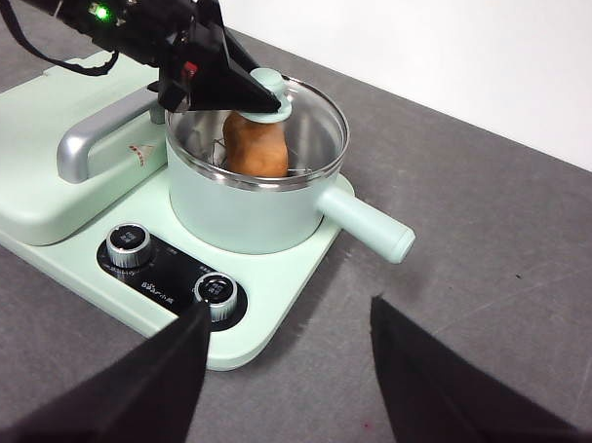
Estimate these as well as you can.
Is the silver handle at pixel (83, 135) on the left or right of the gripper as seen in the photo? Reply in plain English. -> To grasp the silver handle at pixel (83, 135), the jaws have to slide left.
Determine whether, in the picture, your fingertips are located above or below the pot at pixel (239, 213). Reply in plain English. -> In the picture, the fingertips are below the pot at pixel (239, 213).
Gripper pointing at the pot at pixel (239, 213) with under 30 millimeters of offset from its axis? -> no
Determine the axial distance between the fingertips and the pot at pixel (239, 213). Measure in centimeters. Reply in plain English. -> Moving straight along its axis, the tool tip reaches the level of the pot at pixel (239, 213) after 22.6 centimeters.
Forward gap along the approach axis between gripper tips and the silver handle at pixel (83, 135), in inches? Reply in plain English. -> In the pointing direction, the distance still to close between the jaws and the silver handle at pixel (83, 135) is 9.8 inches.
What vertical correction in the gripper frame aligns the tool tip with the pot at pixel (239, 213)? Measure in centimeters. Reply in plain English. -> In the end effector's frame, the vertical correction needed to align with the pot at pixel (239, 213) is 6.1 centimeters down.
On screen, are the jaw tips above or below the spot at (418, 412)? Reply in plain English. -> In the photo, the jaw tips are above the spot at (418, 412).
